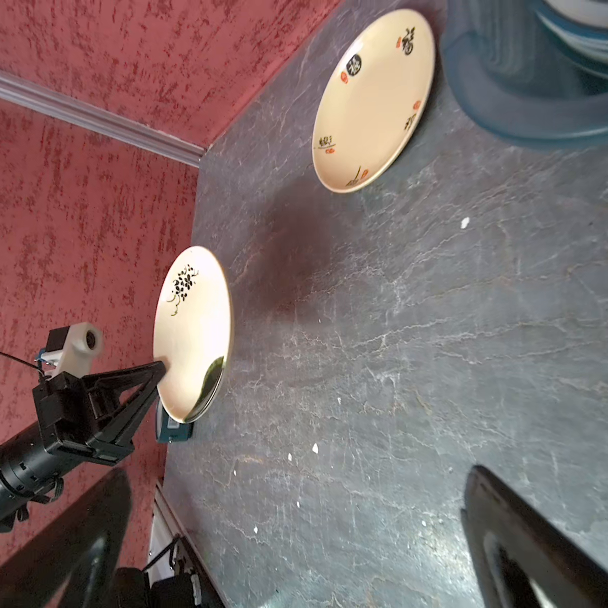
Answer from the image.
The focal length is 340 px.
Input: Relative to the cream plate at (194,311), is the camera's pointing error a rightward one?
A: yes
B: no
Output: A
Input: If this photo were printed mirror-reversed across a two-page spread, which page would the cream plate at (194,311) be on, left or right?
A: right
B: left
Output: A
